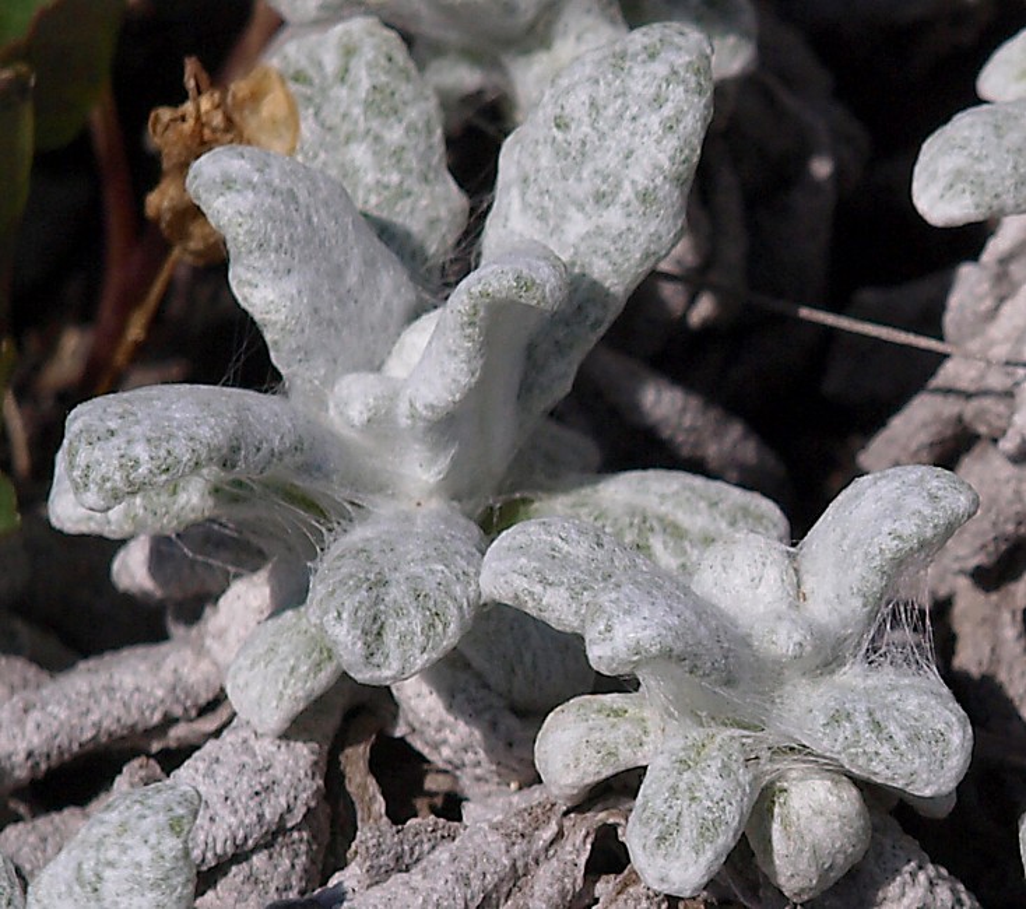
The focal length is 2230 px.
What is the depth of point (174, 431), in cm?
10.3
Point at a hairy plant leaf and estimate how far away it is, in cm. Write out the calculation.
Pixel: (603, 183)
Endpoints: (524, 418), (659, 24)
Size in pixels = √((659 - 524)² + (418 - 24)²) = 416 px
Real size ≈ 2.2 cm
Distance = focal length × real size / size in pixels = 2230 × 2.2 / 416 = 11.8 cm
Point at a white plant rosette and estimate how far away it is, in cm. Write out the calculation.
Pixel: (396, 367)
Endpoints: (228, 685), (681, 31)
Size in pixels = √((681 - 228)² + (685 - 31)²) = 796 px
Real size ≈ 4.1 cm
Distance = focal length × real size / size in pixels = 2230 × 4.1 / 796 = 11.5 cm
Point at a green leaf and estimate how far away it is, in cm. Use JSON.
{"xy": [399, 592], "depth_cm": 10.5}
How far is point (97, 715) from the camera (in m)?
0.121
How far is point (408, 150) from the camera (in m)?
0.126
